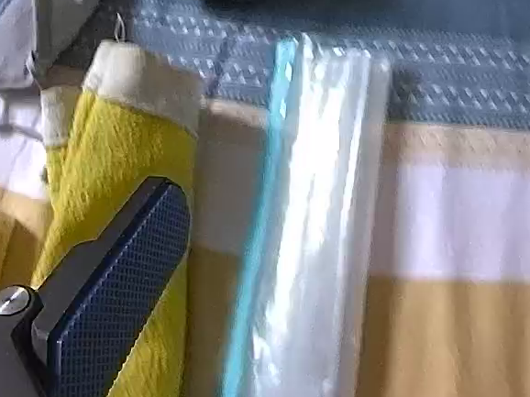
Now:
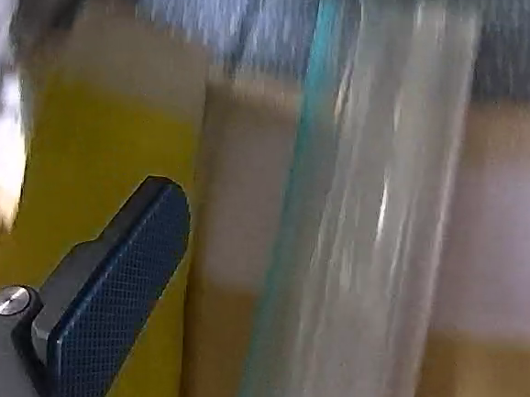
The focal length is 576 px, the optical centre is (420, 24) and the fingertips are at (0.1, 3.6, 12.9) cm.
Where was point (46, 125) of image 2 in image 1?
[80, 129]
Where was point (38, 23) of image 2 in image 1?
[49, 57]
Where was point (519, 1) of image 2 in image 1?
[416, 50]
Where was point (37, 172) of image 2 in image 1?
[72, 168]
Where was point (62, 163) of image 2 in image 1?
[93, 160]
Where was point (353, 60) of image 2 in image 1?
[302, 93]
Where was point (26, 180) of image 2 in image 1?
[59, 177]
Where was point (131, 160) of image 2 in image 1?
[145, 160]
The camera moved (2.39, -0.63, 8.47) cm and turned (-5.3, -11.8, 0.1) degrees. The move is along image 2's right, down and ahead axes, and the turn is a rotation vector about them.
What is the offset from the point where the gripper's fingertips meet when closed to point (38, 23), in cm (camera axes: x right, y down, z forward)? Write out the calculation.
In image 1: (49, 57)
Lens distortion: large, but it has little effect on this depth
Corrected for the turn = (49, 57) rotated by (5.3, 11.8, -0.1) degrees = (199, 3)
Disparity in x = 199 - 38 = 161 px
Pixels from centre = 199 - 420 = -221 px
Depth = (focal length * move right - pixels from centre * move ahead) / disparity = (576 * 2.39 - (-221) * 8.47) / 161 = (1376.64 - (-1871.87)) / 161 = 3248.51 / 161 = 20.2 cm
Right of the camera ~ -16.0 cm
Down from the camera ~ -0.1 cm
From the fingertips = (right, down, depth) - fingertips = (-16.0, -0.1, 20.2) - (0.1, 3.6, 12.9) = (-16.1, -3.7, 7.3) cm
Between the fingers? no
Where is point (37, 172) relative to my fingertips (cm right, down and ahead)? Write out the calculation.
In image 1: (72, 168)
Lens distortion: too large to triangulate
Depth ~ 14.6 cm
Right of the camera ~ -12.0 cm
Down from the camera ~ 4.6 cm
From the fingertips = (right, down, depth) - fingertips = (-12.0, 4.6, 14.6) - (0.1, 3.6, 12.9) = (-12.1, 1.0, 1.7) cm
Between the fingers? no
